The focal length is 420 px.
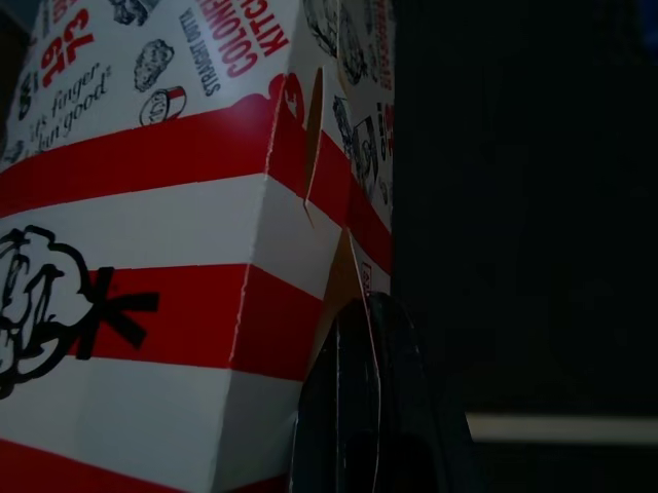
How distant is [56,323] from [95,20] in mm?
88

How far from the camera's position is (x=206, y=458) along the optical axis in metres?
0.07

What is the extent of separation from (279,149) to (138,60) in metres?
0.06

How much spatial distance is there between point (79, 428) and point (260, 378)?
0.04 m

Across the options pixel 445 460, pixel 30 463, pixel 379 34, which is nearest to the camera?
pixel 445 460

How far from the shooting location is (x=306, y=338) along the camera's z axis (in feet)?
0.28

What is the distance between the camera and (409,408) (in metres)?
0.07

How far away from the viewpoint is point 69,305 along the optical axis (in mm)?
93

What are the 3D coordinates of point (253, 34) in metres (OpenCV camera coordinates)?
(-0.017, -0.047, 0.094)

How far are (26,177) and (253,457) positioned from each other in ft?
0.34

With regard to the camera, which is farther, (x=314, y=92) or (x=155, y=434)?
(x=314, y=92)

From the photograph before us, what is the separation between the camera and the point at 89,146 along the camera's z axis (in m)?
0.11

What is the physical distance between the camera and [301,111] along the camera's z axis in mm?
94

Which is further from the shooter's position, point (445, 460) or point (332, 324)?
point (332, 324)

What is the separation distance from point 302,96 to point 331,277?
4.2 centimetres

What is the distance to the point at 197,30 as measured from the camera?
0.10 metres

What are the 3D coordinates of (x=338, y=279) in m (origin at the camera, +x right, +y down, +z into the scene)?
(0.003, 0.009, 0.099)

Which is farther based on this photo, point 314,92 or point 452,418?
point 314,92

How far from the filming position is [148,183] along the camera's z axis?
0.09m

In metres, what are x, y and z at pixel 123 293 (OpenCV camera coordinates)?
(-0.043, 0.011, 0.087)

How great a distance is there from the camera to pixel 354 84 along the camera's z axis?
125mm

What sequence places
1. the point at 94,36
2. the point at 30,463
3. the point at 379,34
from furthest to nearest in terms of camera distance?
the point at 379,34
the point at 94,36
the point at 30,463

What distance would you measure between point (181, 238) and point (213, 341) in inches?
0.96
